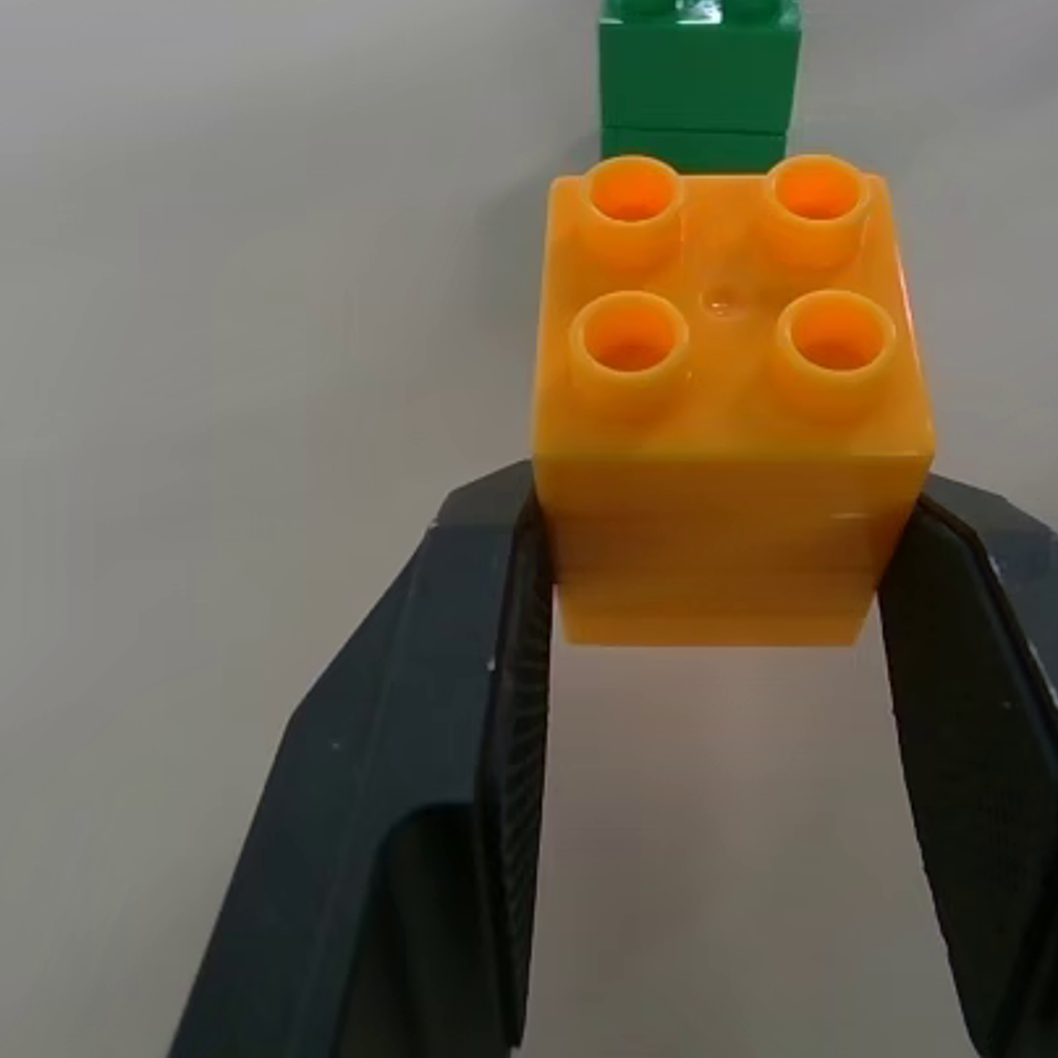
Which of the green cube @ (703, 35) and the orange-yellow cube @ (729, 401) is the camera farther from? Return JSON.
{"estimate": "green cube"}
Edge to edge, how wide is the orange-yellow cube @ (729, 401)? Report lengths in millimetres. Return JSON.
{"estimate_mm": 32}
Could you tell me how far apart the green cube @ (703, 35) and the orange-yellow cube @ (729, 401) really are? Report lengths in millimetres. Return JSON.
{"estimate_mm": 107}
